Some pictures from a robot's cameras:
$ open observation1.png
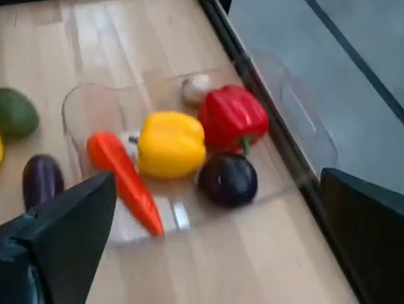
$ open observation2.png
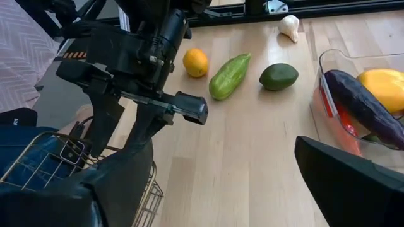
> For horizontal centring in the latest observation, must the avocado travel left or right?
left
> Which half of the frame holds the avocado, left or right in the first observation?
left
